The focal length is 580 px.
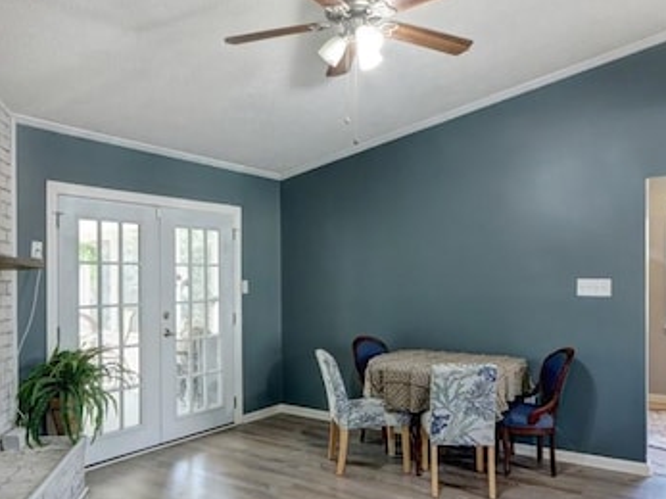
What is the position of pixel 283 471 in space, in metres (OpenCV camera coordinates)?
(-0.36, 1.58, 4.05)

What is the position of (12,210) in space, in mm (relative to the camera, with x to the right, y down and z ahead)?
(-2092, -252, 3719)

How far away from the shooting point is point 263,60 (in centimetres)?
359

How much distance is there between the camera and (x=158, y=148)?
15.5ft

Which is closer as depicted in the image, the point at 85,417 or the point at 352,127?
the point at 85,417

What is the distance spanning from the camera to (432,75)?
413 centimetres

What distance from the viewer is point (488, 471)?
371cm

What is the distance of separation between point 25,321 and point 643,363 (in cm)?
422

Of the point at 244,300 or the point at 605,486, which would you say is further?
the point at 244,300

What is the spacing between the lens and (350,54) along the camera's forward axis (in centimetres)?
306

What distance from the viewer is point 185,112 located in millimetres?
4148

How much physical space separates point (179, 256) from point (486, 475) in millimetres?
2948

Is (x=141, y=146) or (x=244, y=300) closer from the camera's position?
(x=141, y=146)

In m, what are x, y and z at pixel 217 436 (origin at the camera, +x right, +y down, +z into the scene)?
(-1.01, 1.64, 4.97)

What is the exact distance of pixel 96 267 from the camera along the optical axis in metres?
4.25

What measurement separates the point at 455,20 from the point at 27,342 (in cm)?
336

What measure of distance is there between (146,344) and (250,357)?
4.30ft

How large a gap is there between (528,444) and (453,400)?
138 centimetres

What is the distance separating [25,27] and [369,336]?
3.59m

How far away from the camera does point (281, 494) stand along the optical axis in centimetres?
361

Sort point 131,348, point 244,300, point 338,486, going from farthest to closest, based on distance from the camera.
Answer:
point 244,300 > point 131,348 > point 338,486

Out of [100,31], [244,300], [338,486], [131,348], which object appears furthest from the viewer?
[244,300]

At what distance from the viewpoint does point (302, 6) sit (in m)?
3.00
